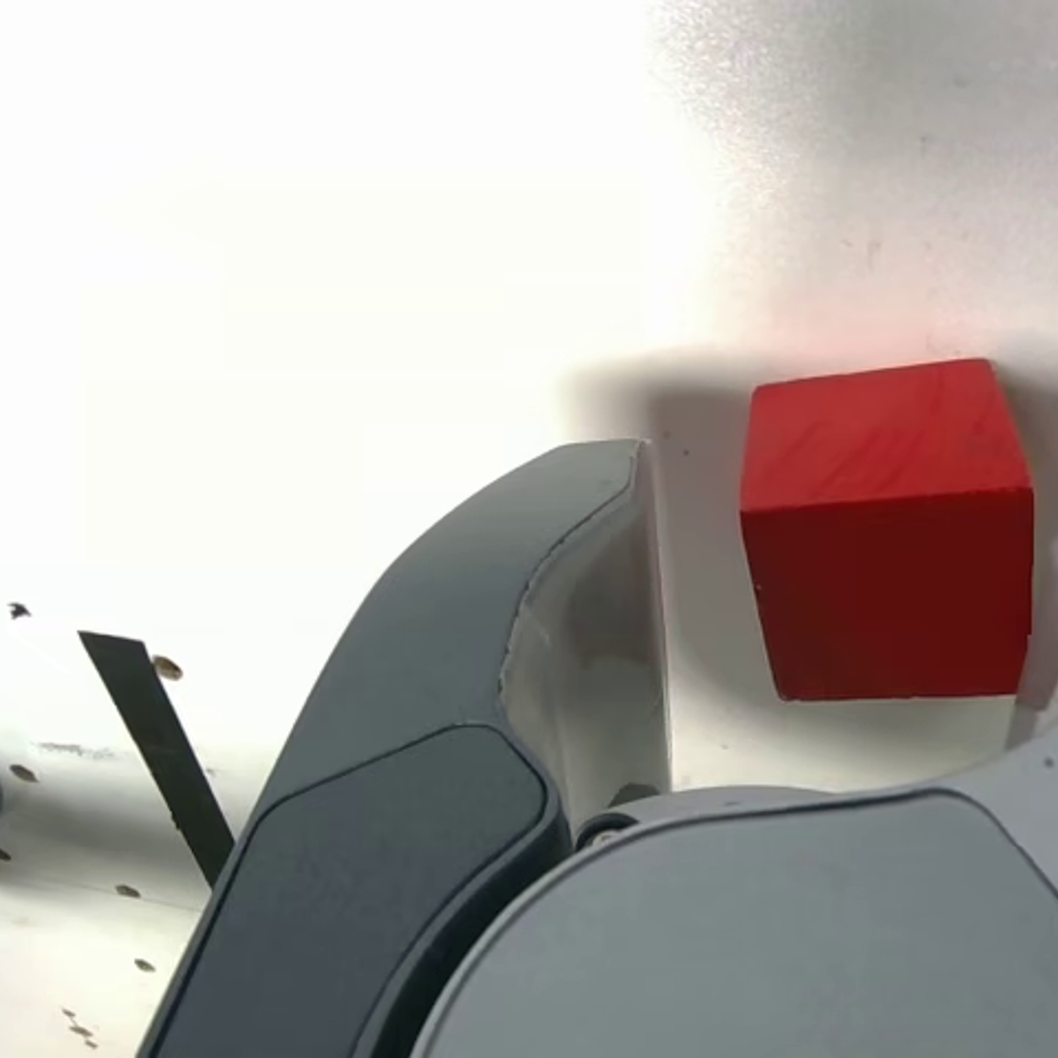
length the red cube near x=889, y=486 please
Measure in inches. 2.1 in, roughly.
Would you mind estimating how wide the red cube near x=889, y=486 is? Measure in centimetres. 3.8 cm wide.
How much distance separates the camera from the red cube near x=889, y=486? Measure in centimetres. Depth: 11.8 cm.
